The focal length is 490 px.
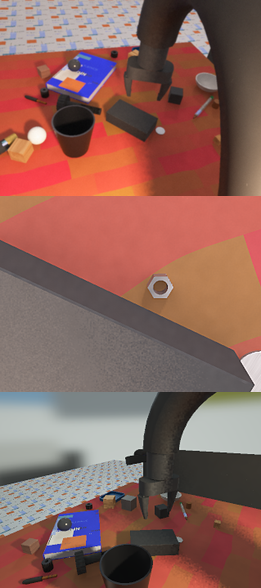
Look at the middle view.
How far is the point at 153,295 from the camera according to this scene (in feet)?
0.695

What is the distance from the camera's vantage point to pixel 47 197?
0.664ft

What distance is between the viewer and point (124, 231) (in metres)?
0.208

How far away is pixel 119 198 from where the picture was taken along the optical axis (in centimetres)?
20.4

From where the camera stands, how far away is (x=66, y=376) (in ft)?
0.621

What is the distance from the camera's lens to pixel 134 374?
19.0cm

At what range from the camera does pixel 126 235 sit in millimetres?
209
